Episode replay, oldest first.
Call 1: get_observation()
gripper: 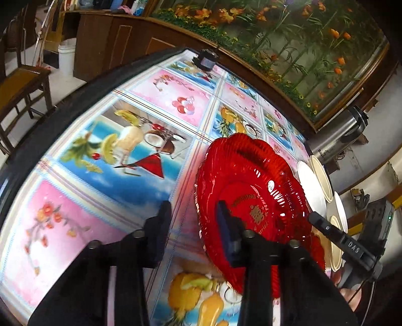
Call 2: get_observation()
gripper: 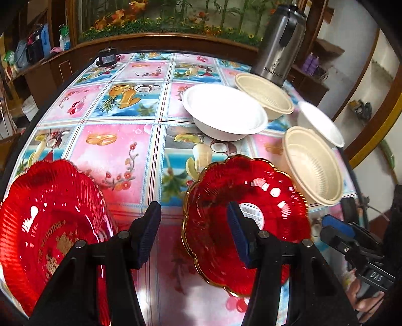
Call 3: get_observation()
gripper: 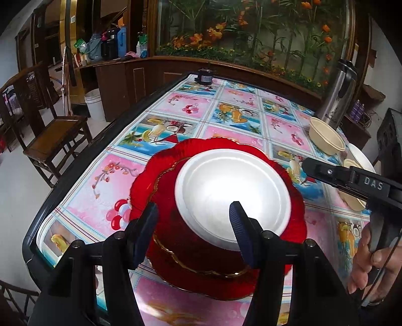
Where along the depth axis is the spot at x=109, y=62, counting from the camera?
1.085 m
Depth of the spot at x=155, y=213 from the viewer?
0.111 m
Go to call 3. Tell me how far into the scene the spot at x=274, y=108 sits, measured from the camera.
0.458 m
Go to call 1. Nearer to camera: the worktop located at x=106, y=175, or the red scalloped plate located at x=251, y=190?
The worktop
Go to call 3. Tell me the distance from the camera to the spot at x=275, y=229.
0.127 m
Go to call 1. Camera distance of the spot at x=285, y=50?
0.808 m
